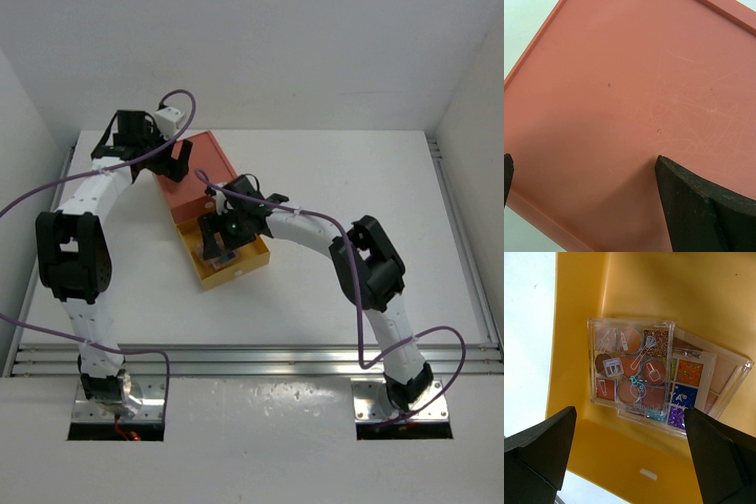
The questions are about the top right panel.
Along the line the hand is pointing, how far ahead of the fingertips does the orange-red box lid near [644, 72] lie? 0.047 m from the fingertips.
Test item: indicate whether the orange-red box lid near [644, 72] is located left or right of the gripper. Right, that's it.
